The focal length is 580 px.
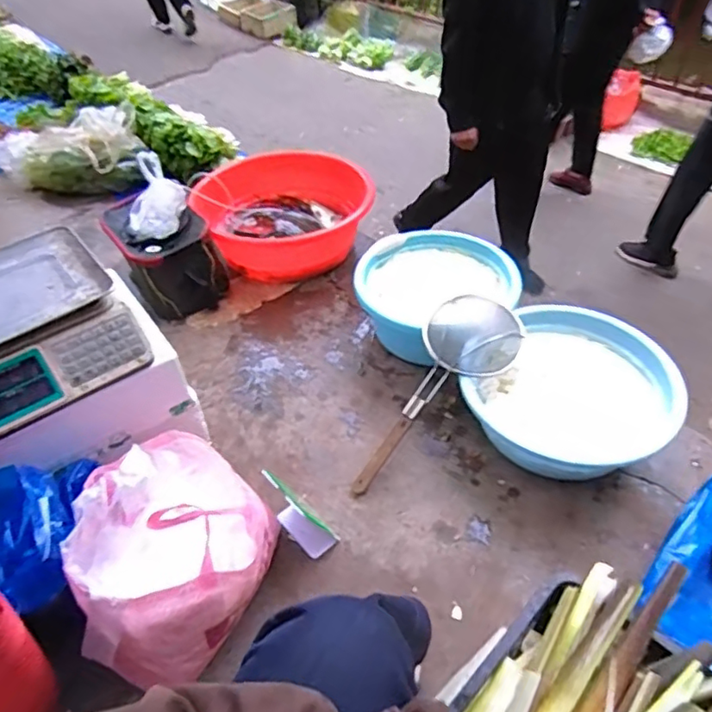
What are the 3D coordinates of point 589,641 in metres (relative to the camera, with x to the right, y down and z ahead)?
(0.289, 0.354, 0.717)

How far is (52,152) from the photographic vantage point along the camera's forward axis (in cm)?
182.1

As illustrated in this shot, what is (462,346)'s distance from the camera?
3.584 feet

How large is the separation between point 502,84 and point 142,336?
5.137ft

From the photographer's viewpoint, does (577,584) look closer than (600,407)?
Yes

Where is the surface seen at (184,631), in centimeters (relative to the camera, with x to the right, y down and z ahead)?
(-22.0, 35.5, 74.6)

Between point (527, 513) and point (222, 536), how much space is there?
1.762 feet

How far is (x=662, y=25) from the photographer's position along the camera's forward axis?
2294 mm

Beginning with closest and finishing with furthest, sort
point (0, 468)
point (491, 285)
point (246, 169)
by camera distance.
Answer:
point (0, 468)
point (491, 285)
point (246, 169)

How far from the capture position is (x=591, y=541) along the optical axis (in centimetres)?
97.3

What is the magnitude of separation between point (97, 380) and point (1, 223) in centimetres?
125.8

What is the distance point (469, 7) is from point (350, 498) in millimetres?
1466

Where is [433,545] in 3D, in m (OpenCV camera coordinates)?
(0.131, 0.320, 0.980)

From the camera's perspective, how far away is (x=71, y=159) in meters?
1.76

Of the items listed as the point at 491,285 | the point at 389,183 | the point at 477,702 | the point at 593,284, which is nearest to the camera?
the point at 477,702

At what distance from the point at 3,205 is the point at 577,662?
1970mm

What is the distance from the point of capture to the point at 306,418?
3.860 ft

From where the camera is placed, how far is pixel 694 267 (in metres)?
2.42

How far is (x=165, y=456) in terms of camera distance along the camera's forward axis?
881mm

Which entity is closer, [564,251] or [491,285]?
[491,285]

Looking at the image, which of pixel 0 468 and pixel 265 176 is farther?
pixel 265 176

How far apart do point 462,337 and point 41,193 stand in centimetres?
148.3

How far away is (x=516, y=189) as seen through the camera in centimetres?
221.9
